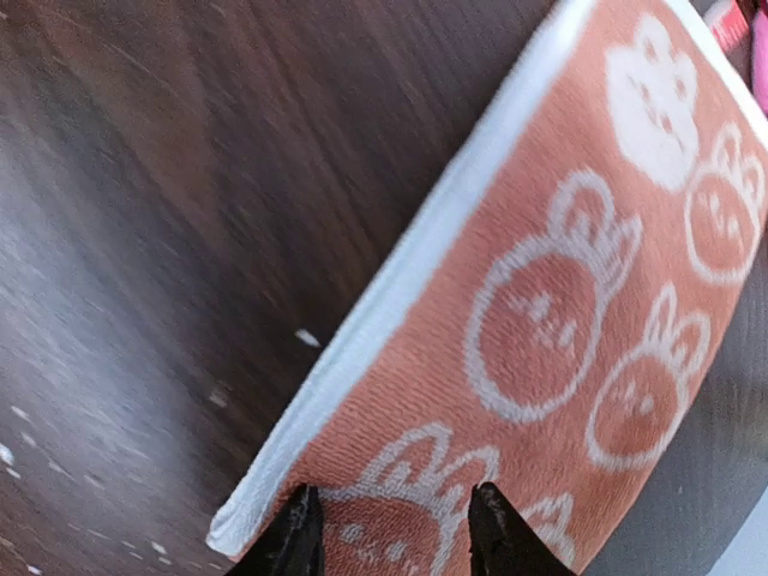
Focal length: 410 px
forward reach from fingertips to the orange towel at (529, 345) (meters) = 0.025
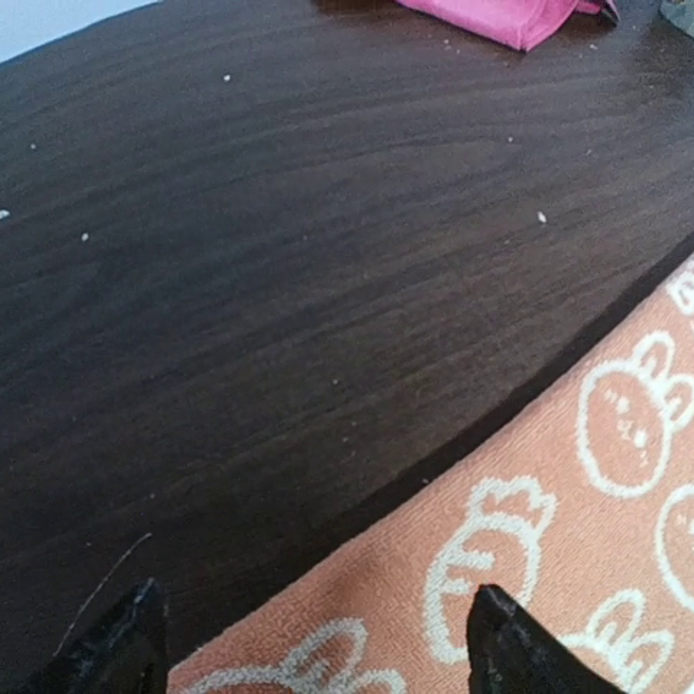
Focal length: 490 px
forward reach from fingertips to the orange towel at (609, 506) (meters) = 0.043
